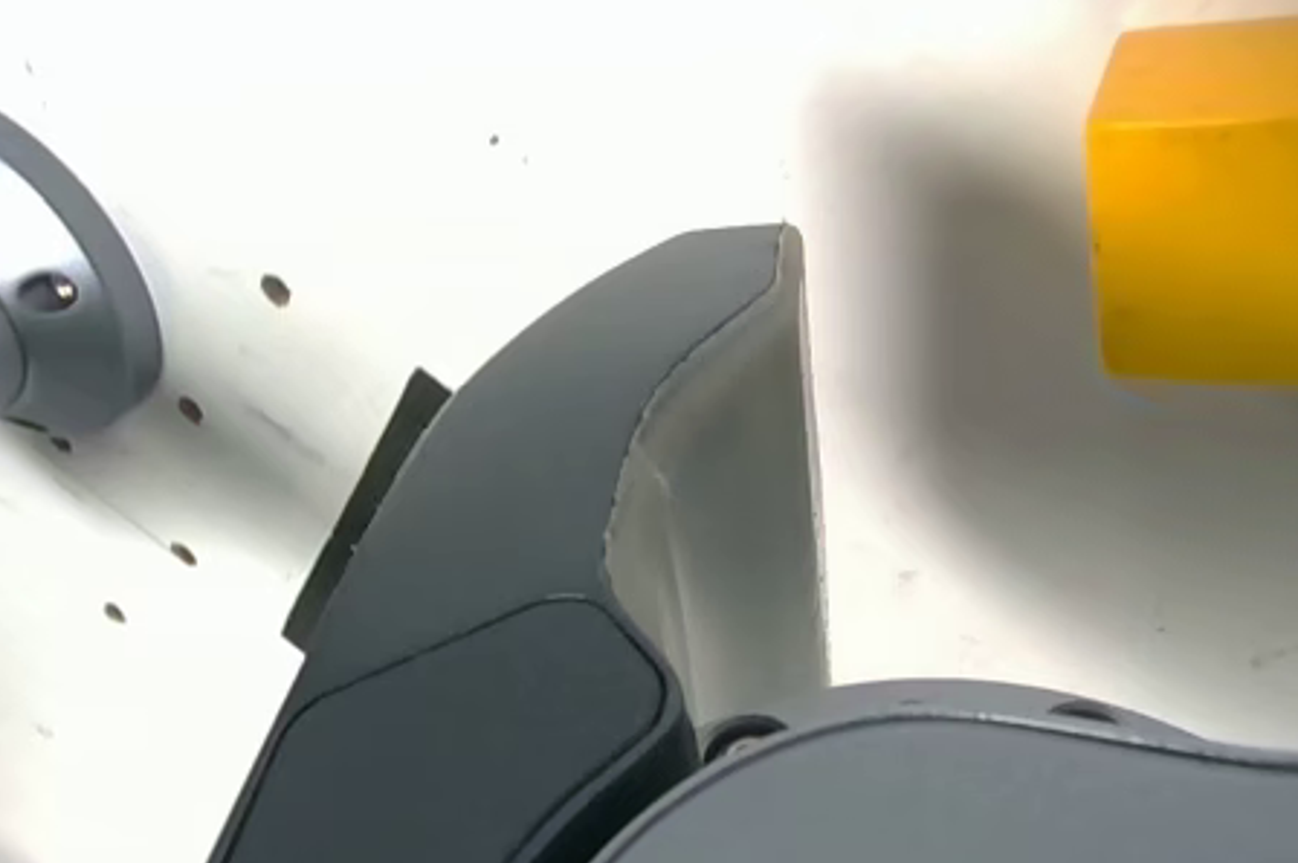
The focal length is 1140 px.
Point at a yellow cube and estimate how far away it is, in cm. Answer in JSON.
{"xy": [1255, 192], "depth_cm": 14.3}
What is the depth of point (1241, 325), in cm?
15.3
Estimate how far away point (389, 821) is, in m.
0.064
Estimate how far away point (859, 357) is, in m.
0.228
